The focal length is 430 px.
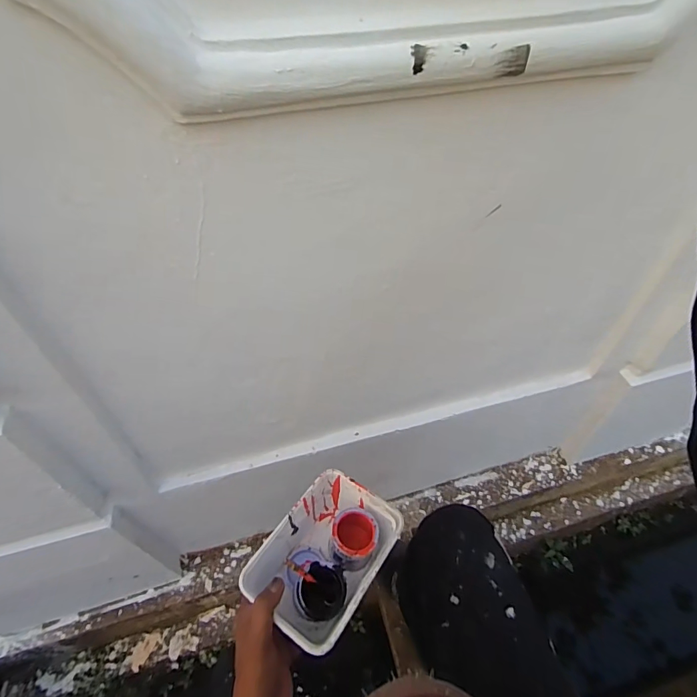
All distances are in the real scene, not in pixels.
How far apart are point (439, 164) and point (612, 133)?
21.1cm

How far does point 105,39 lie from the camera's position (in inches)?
11.80

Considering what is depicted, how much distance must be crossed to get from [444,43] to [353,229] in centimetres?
21.4

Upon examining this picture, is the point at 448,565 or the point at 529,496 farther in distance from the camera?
the point at 529,496

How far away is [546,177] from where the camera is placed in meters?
0.532

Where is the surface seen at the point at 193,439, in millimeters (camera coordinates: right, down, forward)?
(-257, 152, 714)

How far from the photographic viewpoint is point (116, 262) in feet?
1.480

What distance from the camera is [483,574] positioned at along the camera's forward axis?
53.9 cm

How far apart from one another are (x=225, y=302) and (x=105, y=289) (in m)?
0.131

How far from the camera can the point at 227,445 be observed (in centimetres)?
75.2

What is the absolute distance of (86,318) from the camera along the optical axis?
0.476 metres

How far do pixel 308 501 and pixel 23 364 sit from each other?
1.273 ft

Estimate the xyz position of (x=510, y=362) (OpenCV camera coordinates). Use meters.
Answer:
(0.306, 0.027, 0.810)

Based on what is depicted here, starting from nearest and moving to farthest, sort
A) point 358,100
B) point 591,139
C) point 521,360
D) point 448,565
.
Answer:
point 358,100 → point 591,139 → point 448,565 → point 521,360

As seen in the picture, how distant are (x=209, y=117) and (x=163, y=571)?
0.995m

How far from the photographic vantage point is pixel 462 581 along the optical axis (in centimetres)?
54.2

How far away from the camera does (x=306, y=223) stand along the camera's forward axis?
19.83 inches

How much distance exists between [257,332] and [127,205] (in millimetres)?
228

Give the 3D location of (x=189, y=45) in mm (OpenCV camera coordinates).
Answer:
(-118, -225, 319)

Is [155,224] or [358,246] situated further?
[358,246]

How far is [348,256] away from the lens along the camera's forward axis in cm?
55.9

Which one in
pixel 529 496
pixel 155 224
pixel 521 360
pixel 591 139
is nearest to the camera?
pixel 155 224

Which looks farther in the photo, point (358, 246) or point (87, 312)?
point (358, 246)
